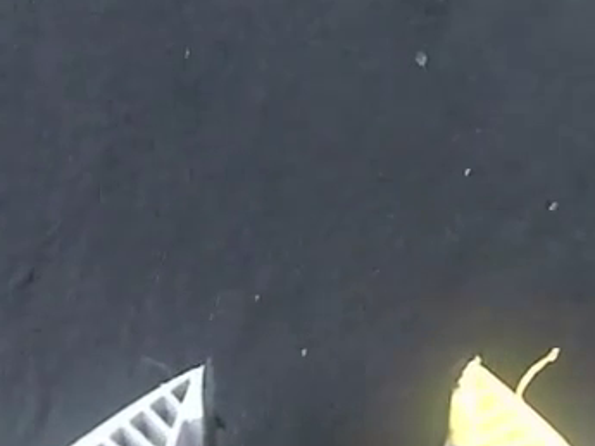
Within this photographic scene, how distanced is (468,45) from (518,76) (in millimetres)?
20

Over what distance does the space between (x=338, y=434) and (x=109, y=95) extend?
0.123 meters

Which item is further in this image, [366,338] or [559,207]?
[559,207]

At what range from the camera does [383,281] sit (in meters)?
0.218

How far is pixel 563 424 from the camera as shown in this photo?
7.97 inches

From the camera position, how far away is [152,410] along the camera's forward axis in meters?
0.112

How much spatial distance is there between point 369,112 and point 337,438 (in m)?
0.109

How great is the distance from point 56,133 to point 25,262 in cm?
4.4

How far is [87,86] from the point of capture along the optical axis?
24.1 cm

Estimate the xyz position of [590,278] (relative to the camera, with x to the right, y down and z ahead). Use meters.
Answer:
(0.086, 0.016, 0.231)

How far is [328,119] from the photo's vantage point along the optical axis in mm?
248

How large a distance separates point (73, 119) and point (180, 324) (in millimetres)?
74

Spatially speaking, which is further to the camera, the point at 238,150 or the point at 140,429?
the point at 238,150

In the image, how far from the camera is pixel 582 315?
223mm

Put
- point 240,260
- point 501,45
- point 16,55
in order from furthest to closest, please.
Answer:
1. point 501,45
2. point 16,55
3. point 240,260

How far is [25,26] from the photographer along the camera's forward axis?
0.824 ft

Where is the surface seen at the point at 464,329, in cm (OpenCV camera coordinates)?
(4.6, 2.9, 21.4)

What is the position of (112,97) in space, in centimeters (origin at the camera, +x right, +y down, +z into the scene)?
(-5.6, -3.8, 24.0)

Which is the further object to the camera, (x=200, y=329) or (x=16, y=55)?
(x=16, y=55)

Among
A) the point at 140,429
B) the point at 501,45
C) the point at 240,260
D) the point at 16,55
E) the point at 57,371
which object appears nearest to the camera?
the point at 140,429

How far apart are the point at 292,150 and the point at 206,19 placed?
0.060m

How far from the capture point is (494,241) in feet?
0.763

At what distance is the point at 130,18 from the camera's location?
0.854 feet
